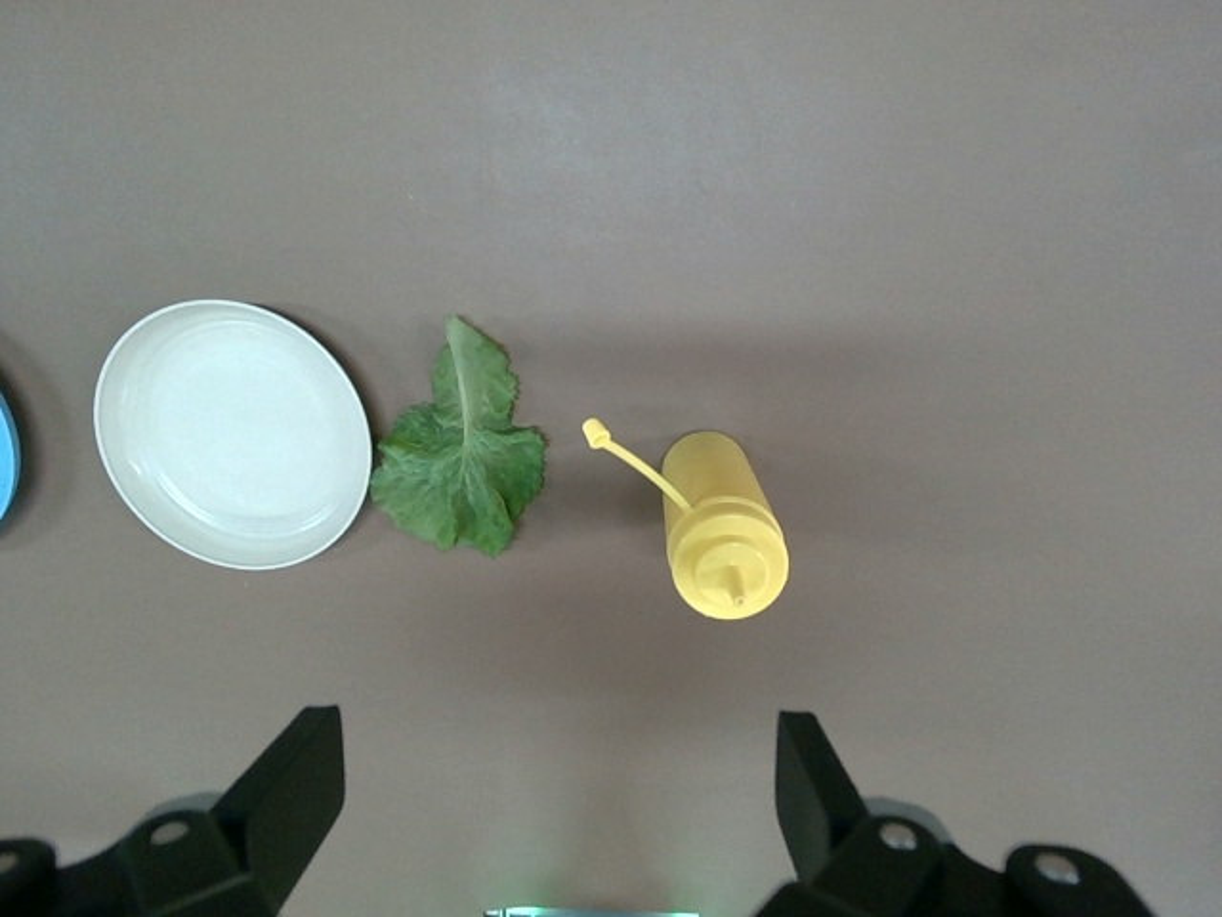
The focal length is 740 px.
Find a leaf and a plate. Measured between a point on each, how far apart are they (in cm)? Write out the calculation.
Leaf: at (455, 478), depth ~ 52.5 cm
Plate: at (235, 444), depth ~ 54.2 cm
Gap across the image ~ 16.8 cm
Depth gap = 54.2 - 52.5 = 1.7 cm
Distance = sqrt(gap across the image**2 + depth gap**2) = sqrt(16.8**2 + 1.7**2) = 16.9 cm
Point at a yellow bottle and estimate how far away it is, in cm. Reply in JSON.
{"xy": [728, 554], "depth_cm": 37.2}
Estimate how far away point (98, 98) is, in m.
0.479
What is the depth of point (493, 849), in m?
0.649
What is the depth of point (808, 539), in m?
0.554
